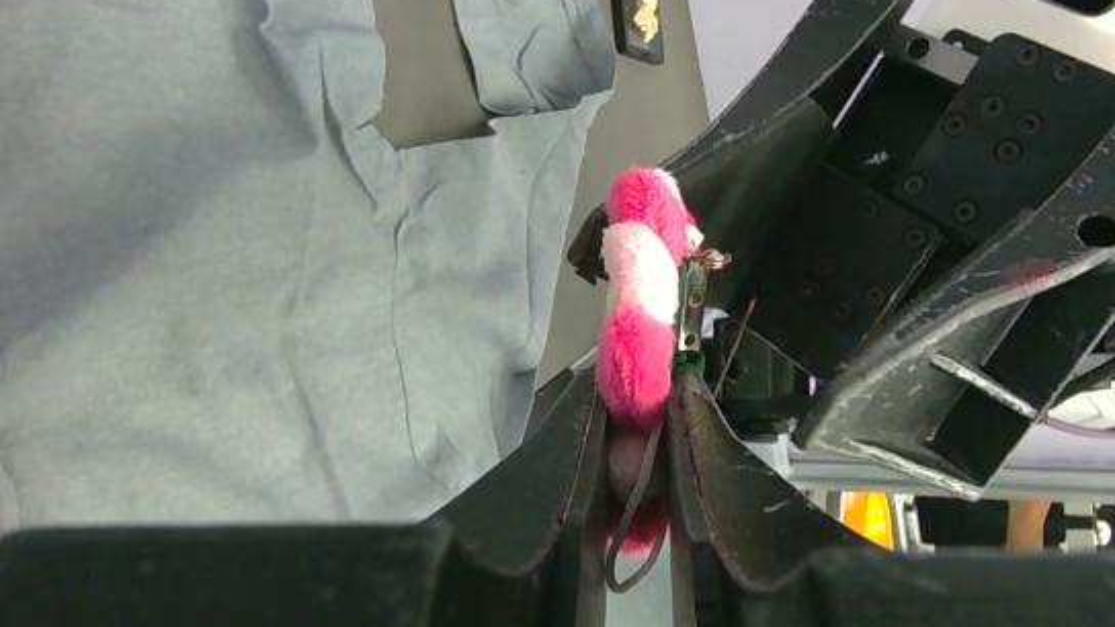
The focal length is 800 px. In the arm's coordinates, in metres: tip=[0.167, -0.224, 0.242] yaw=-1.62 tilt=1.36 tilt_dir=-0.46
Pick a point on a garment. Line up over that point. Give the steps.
Garment: at (246, 312)
Where the gripper would land: (29, 422)
Offset right in the image: about 0.069 m
Offset up in the image: about 0.048 m
Image right, in the arm's axes = (cos(yaw), sin(yaw)) = (cos(-1.62), sin(-1.62)) = (-0.049, -0.999)
Image up, in the arm's axes = (-sin(yaw), cos(yaw)) = (0.999, -0.049)
Move = offset right * image right + offset up * image up = 0.069 * (-0.049, -0.999) + 0.048 * (0.999, -0.049) = (0.045, -0.071) m
Target = tip + move = (0.167, -0.224) + (0.045, -0.071) = (0.212, -0.295) m
Distance to move = sqrt(0.045^2 + (-0.071)^2) = 0.084 m
Lined up already (within 0.02 m)? 0.084 >= 0.02, so no
